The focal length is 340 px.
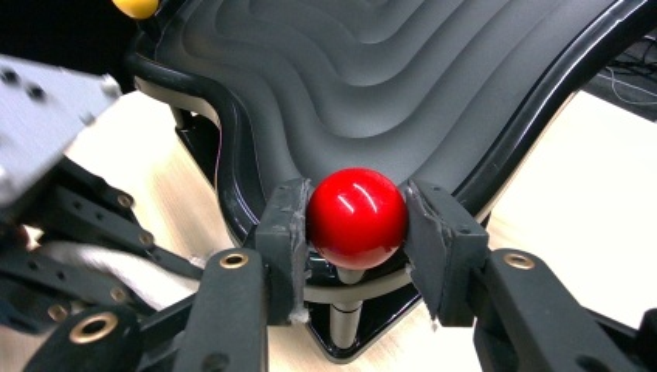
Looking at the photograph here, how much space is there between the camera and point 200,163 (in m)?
0.312

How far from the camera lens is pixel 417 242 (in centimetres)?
8.9

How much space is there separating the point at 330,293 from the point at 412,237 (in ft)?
0.165

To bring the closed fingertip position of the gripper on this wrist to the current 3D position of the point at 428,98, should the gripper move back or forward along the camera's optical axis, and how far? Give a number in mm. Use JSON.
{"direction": "forward", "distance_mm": 44}

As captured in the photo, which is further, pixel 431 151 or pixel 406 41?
pixel 406 41

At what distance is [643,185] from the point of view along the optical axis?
0.296m

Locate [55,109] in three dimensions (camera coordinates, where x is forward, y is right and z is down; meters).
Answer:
(0.102, -0.084, -0.023)

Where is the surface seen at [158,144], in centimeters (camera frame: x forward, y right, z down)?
(33.3, -16.8, -4.0)

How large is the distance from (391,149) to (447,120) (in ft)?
0.090

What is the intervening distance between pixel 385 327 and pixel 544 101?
6.04 inches

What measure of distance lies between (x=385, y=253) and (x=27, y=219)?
14.4 centimetres

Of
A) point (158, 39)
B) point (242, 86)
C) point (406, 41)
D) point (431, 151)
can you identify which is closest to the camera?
point (431, 151)

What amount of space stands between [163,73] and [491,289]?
223 mm

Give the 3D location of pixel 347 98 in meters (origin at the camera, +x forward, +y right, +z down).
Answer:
(0.172, 0.010, -0.045)

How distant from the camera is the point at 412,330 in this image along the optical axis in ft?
0.713

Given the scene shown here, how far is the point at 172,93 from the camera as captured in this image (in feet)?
0.691

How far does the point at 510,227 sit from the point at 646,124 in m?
0.226

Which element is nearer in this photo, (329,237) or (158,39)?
(329,237)

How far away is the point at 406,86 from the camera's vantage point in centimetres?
16.3

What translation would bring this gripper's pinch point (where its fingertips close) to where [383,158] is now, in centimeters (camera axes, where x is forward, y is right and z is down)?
(4.1, 1.6, -1.9)

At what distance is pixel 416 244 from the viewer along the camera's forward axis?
90 mm

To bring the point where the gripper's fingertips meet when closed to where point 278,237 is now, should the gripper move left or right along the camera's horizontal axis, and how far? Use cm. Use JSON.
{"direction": "left", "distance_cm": 2.0}

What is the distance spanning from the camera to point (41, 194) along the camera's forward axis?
0.139m

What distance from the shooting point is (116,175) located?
0.306 meters

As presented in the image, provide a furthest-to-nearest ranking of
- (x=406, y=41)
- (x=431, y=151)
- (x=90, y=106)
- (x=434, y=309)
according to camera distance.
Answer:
(x=406, y=41)
(x=431, y=151)
(x=90, y=106)
(x=434, y=309)

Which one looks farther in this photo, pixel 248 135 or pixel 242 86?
pixel 242 86

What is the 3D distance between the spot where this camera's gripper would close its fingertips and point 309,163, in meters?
0.058
